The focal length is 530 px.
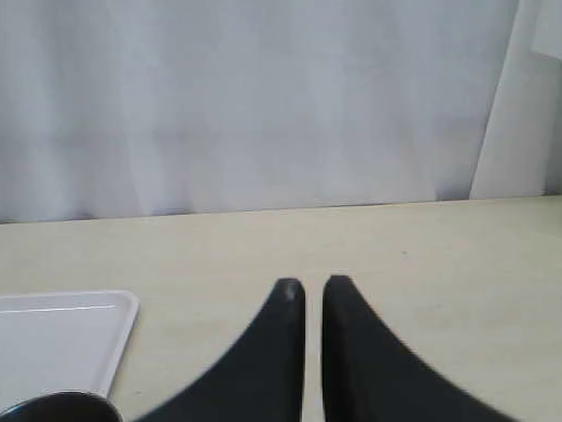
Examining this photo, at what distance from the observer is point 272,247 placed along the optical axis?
59.1 cm

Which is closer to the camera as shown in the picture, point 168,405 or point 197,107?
point 168,405

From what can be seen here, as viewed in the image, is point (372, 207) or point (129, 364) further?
point (372, 207)

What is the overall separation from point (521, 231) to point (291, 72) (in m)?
0.33

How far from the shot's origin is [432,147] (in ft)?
2.17

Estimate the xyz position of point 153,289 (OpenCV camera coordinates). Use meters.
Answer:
(-0.123, 0.076, 0.520)

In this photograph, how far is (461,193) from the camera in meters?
0.70

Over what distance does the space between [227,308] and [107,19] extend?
0.33 meters

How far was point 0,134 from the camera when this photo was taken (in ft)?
2.08

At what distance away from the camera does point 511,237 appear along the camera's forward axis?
0.61m

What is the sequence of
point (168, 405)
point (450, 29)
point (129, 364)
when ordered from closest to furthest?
point (168, 405)
point (129, 364)
point (450, 29)

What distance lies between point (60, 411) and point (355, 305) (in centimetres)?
28.3

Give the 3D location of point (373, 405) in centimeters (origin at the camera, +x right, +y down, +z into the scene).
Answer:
(1.1, 2.4, 6.6)

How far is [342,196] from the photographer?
68.1 centimetres

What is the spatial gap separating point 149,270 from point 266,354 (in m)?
0.49

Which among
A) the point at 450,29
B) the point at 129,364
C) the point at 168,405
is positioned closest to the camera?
the point at 168,405

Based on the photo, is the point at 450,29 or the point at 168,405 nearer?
the point at 168,405

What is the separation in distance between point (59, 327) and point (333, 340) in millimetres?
435

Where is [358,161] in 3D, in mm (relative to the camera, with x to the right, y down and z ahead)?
(97, -62, 661)

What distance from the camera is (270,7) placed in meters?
0.57

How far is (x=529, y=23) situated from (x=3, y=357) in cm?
62.4

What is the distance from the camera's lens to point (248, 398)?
2.70 inches

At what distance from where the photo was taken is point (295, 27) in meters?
0.58
